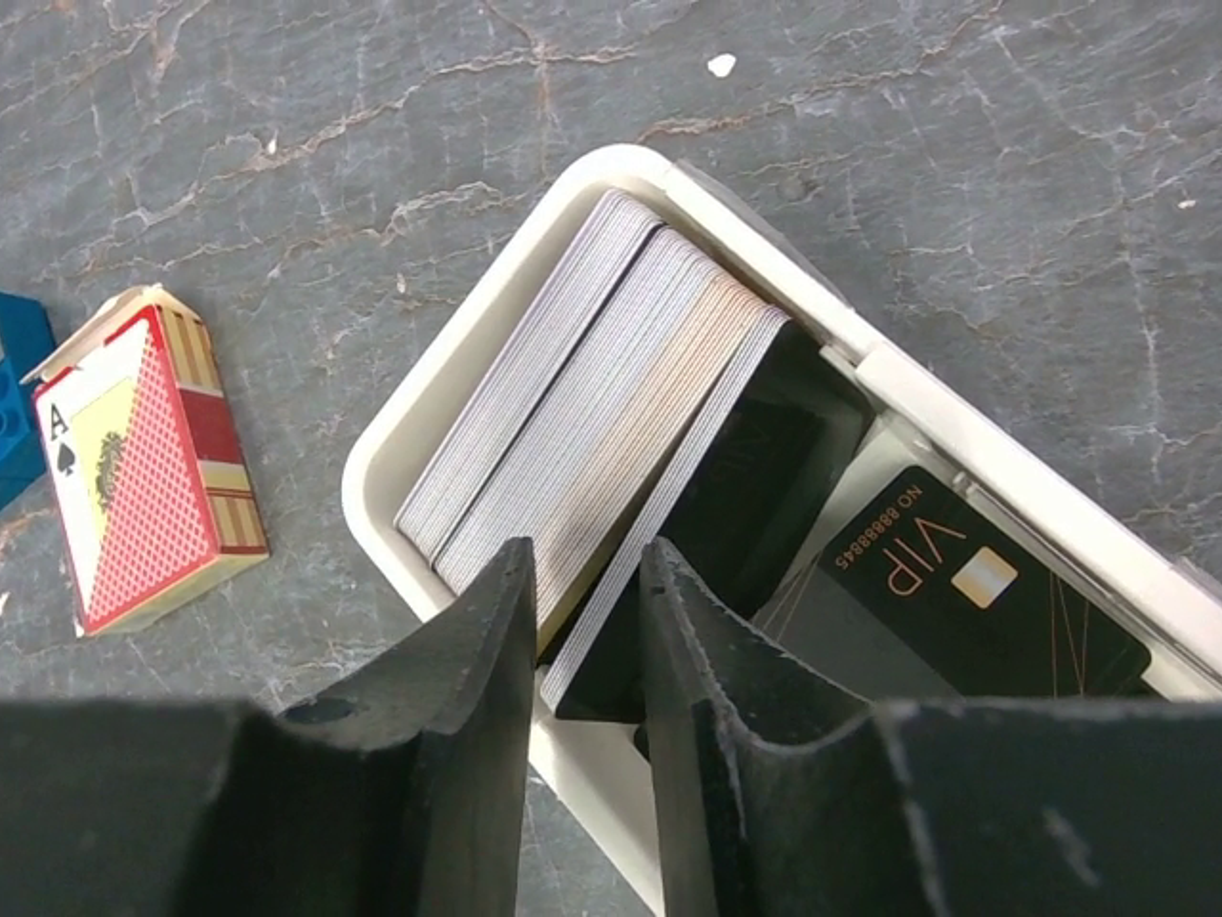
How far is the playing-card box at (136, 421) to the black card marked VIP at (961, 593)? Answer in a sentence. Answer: Taking depth into account, the playing-card box at (136, 421) and the black card marked VIP at (961, 593) are 24.7cm apart.
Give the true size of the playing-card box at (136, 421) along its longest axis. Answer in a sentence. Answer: Lengthwise, the playing-card box at (136, 421) comes in at around 10.3cm.
